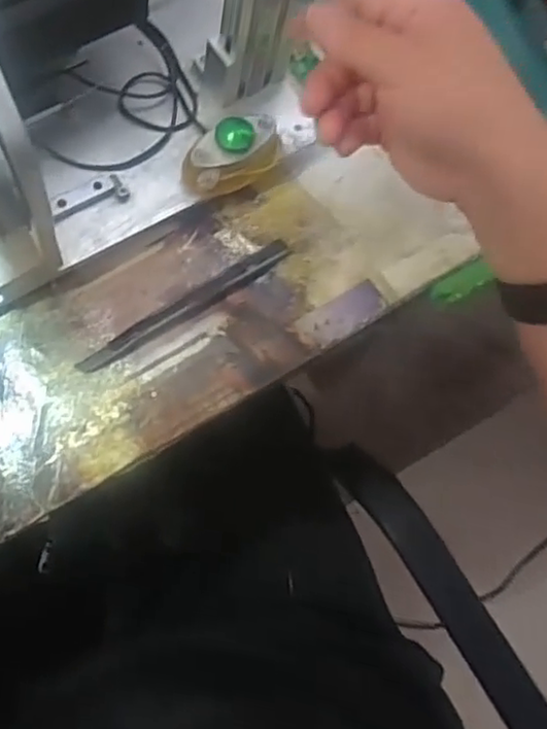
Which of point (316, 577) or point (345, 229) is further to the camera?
point (316, 577)

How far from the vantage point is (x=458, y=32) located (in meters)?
0.334

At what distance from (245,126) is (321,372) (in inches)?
29.25

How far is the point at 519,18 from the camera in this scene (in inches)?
19.94

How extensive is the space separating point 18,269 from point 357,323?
0.202 m

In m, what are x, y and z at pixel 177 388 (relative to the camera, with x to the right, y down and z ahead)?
(-0.058, 0.012, 0.395)

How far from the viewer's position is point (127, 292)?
1.335ft

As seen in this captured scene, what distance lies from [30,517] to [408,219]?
285 mm

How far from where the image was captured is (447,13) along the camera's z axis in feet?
1.095

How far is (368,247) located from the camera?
0.427m

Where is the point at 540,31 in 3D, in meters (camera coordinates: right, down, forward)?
(0.184, -0.241, 0.498)

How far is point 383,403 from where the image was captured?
3.776 feet

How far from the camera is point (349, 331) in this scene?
418 mm

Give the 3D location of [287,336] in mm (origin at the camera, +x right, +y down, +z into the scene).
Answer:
(5, -20, 410)

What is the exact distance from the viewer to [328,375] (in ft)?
3.685

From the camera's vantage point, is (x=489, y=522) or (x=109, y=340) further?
(x=489, y=522)

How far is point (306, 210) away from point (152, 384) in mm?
149

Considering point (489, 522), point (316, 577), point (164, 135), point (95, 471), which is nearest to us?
point (95, 471)

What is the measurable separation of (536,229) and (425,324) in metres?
0.790

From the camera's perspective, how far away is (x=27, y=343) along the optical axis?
38.4cm

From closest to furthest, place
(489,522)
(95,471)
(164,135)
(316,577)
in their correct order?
(95,471) → (164,135) → (316,577) → (489,522)

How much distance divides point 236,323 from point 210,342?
0.019m

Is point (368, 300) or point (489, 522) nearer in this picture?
point (368, 300)
